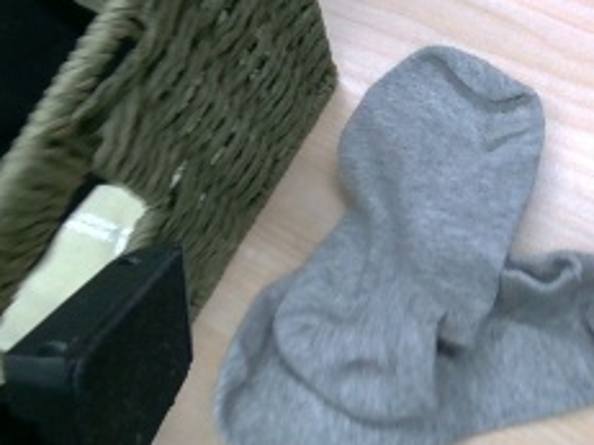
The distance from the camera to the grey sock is 216 mm.
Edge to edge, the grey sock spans 63 mm.
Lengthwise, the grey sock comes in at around 148 mm.
